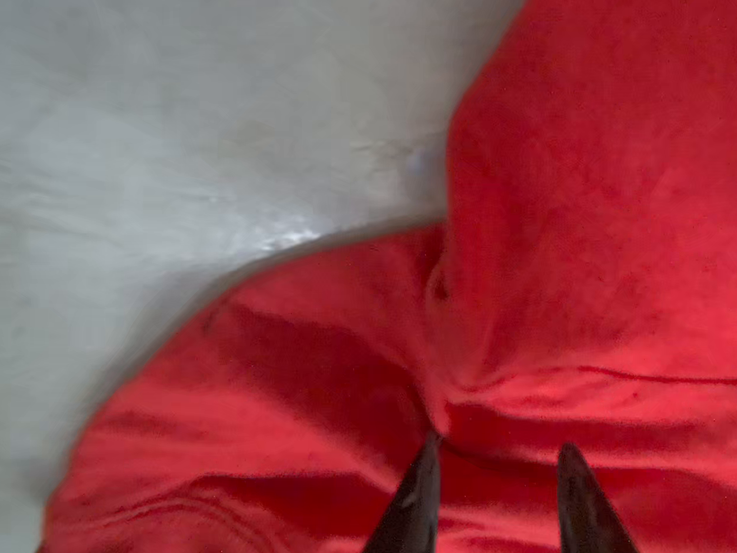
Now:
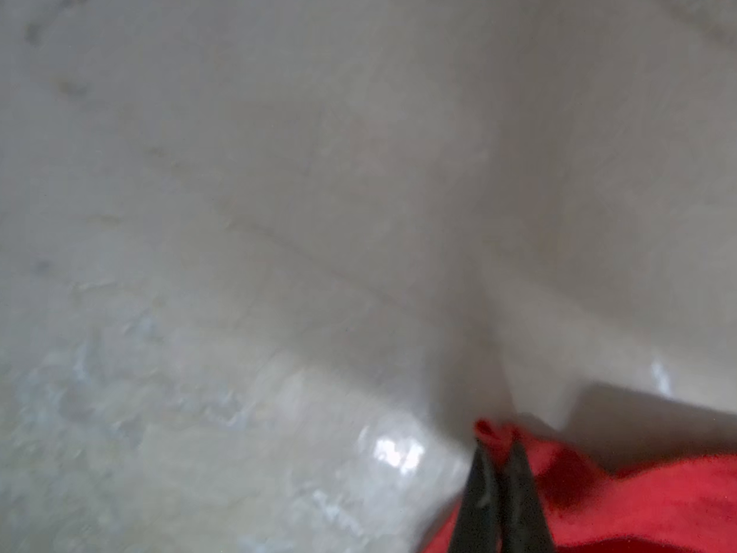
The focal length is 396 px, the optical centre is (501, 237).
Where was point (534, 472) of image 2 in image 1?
moved
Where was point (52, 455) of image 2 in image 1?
out of view
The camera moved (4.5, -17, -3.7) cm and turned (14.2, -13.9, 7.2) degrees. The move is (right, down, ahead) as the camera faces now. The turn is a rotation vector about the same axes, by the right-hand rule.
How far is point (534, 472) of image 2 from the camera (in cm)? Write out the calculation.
Same point in image 1: it moved, so can't triangulate
Depth by eye: about 8.8 cm
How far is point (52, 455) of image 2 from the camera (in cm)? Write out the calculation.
Same point in image 1: out of view, so can't triangulate
Depth by eye: about 10.6 cm
